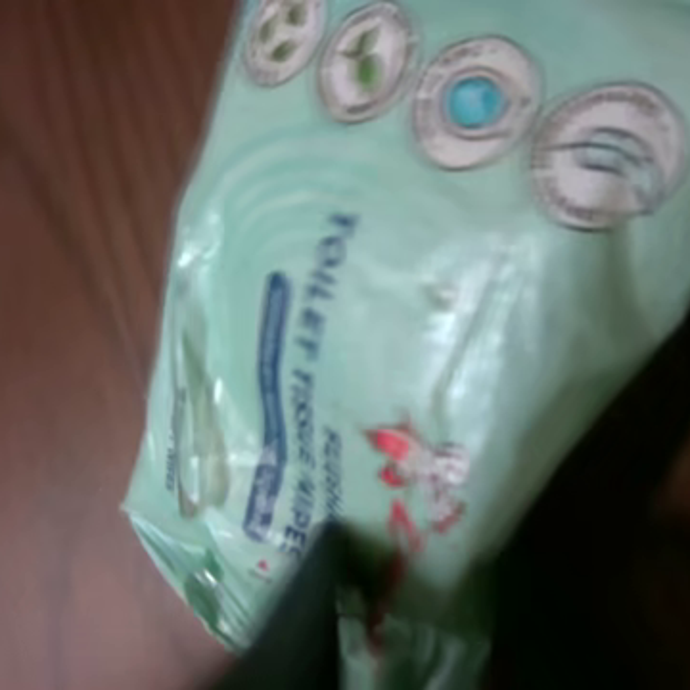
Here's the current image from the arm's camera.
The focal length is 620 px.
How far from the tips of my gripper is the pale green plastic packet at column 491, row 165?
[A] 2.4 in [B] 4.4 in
A
